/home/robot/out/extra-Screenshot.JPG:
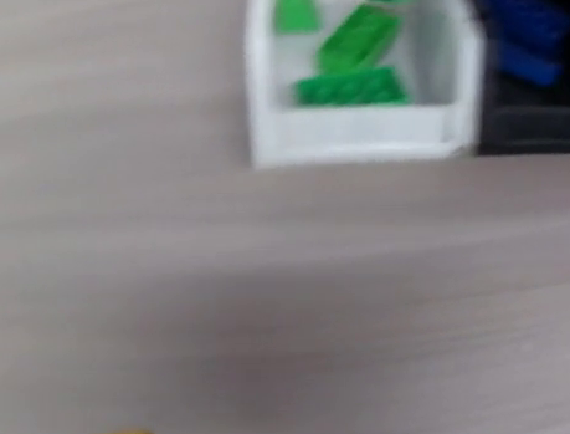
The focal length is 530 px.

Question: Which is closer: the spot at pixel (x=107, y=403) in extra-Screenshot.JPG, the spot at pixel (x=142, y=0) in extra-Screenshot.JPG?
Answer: The spot at pixel (x=107, y=403) in extra-Screenshot.JPG

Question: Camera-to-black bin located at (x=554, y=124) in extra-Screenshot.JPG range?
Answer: 0.270 m

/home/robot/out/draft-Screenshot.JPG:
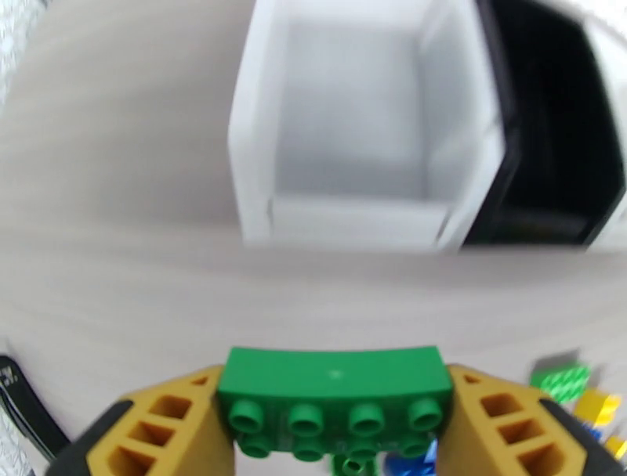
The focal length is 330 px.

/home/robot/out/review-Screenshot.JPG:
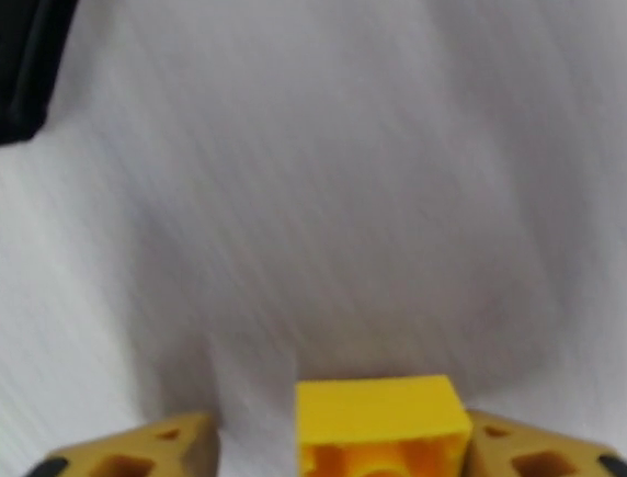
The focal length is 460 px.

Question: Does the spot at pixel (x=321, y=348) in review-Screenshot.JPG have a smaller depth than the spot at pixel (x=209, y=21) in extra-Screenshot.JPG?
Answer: Yes

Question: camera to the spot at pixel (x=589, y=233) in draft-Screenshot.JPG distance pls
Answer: 0.176 m

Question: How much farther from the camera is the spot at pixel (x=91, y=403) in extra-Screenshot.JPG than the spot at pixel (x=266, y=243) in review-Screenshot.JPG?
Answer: 0.149 m

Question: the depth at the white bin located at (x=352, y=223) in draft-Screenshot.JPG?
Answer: 0.167 m

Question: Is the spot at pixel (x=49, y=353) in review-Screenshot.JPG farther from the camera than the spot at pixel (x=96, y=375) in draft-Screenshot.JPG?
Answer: No

